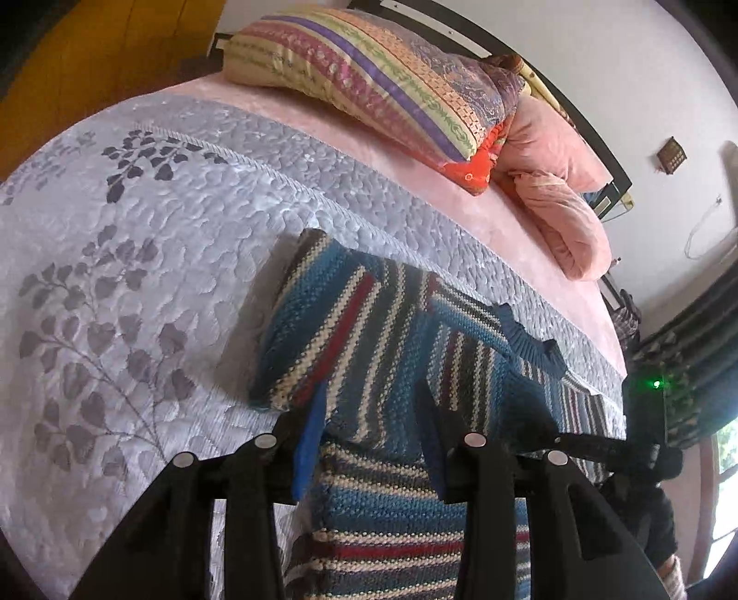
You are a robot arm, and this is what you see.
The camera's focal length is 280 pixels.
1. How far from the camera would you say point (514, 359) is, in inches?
approx. 12.1in
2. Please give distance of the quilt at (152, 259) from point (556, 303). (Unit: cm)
approx. 69.8cm
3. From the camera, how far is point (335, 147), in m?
approx. 0.402m
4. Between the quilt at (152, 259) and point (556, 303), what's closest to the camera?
the quilt at (152, 259)
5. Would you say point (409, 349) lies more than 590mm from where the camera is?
no
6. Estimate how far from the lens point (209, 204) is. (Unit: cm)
approx. 22.6cm
